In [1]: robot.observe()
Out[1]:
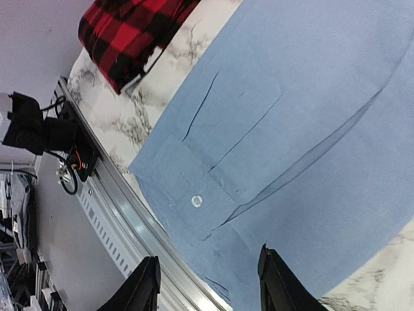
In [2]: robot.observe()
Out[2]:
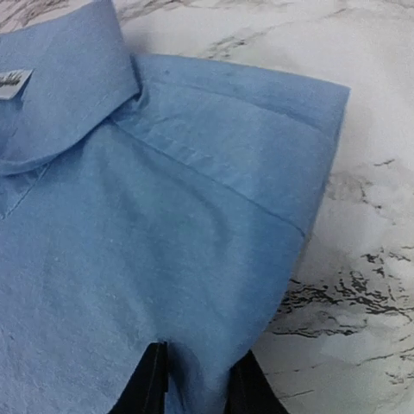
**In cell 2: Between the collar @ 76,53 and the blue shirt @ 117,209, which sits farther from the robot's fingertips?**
the collar

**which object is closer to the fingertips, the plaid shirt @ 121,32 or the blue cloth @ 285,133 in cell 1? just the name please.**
the blue cloth

